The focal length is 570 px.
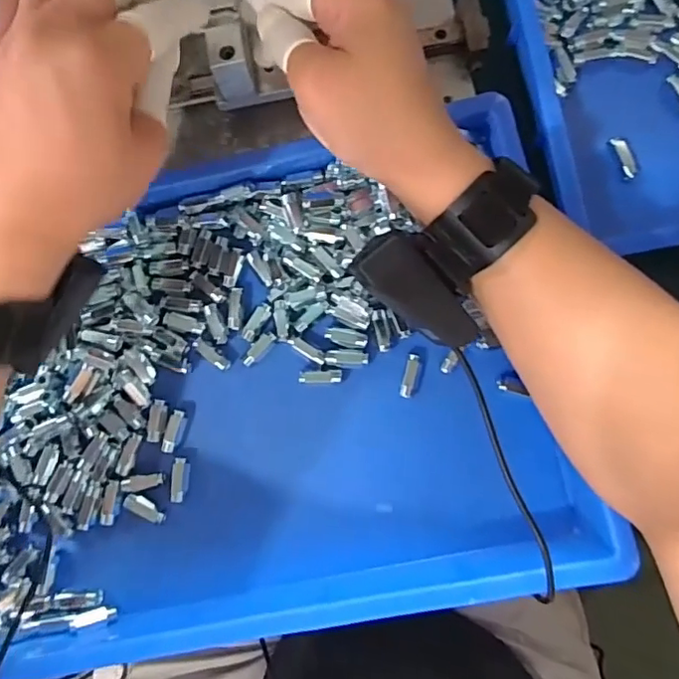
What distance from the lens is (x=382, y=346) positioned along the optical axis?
1.228 feet

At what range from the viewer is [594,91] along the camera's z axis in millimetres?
389

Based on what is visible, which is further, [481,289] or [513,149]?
[513,149]

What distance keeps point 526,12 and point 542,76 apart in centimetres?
4.6

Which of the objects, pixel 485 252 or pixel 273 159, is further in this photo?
pixel 273 159

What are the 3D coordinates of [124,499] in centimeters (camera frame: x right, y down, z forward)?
(-14.0, 10.2, 37.0)

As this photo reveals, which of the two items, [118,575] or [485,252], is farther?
[118,575]

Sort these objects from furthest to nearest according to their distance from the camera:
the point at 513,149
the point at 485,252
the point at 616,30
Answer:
the point at 616,30 > the point at 513,149 > the point at 485,252

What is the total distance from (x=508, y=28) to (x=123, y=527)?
1.415 ft

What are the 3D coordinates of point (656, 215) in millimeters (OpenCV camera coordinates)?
(199, -79, 362)

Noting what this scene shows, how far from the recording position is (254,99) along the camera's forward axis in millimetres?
341

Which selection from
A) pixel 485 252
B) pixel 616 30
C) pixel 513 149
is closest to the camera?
pixel 485 252

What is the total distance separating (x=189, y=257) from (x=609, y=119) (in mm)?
305

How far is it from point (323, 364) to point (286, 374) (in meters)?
0.026

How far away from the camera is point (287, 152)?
362 mm

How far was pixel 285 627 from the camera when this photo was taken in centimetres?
33.4

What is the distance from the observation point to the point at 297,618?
33.6 centimetres

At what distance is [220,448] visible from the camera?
1.232ft

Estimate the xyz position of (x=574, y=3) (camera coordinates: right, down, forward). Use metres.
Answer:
(0.162, -0.234, 0.383)

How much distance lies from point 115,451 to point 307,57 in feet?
0.889

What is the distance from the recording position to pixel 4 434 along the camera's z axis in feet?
1.229

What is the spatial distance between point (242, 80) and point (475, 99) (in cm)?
15.0

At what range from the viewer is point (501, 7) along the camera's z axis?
405 millimetres
